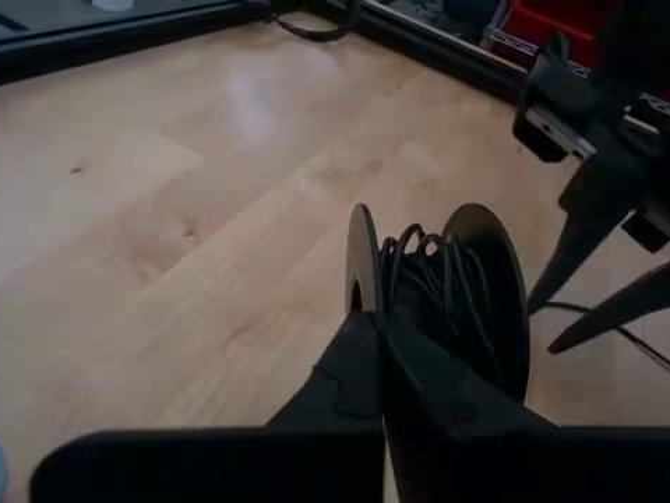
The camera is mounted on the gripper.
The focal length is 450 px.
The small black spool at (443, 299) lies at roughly 11 centimetres from the camera.
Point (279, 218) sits 26 centimetres from the camera.
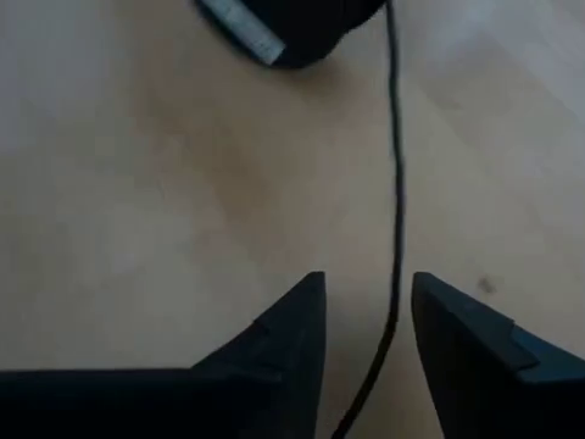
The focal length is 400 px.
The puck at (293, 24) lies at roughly 13 centimetres from the camera.
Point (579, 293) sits 11 centimetres from the camera.
